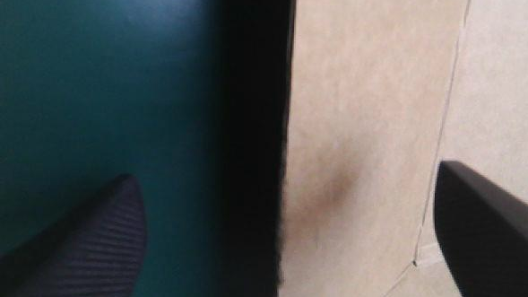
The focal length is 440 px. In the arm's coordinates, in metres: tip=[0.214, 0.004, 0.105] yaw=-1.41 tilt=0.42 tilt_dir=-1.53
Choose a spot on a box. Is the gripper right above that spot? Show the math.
Box: pixel (376, 70)
Spot straight below the gripper: (289, 200)
Gap right in the picture: about 0.030 m
Gap up in the picture: about 0.031 m
Picture right, in the arm's axes = (cos(yaw), sin(yaw)) = (cos(-1.41), sin(-1.41)) = (0.160, -0.987)
Picture up, in the arm's axes = (-sin(yaw), cos(yaw)) = (0.987, 0.160)
Move = gap right * picture right + gap up * picture up = 0.030 * (0.160, -0.987) + 0.031 * (0.987, 0.160) = (0.035, -0.025) m
Target = tip + move = (0.214, 0.004) + (0.035, -0.025) = (0.249, -0.021) m
Length of the move = sqrt(0.035^2 + (-0.025)^2) = 0.043 m
Lined up (within 0.02 m)? 0.043 >= 0.02, so no
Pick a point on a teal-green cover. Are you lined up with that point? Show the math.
Teal-green cover: pixel (108, 25)
Spot straight below the gripper: (289, 200)
Gap right in the picture: about -0.035 m
Gap up in the picture: about 0.045 m
Picture right, in the arm's axes = (cos(yaw), sin(yaw)) = (cos(-1.41), sin(-1.41)) = (0.160, -0.987)
Picture up, in the arm's axes = (-sin(yaw), cos(yaw)) = (0.987, 0.160)
Move = gap right * picture right + gap up * picture up = -0.035 * (0.160, -0.987) + 0.045 * (0.987, 0.160) = (0.039, 0.042) m
Target = tip + move = (0.214, 0.004) + (0.039, 0.042) = (0.253, 0.046) m
Length of the move = sqrt(0.039^2 + 0.042^2) = 0.057 m
Lined up (within 0.02 m)? 0.057 >= 0.02, so no
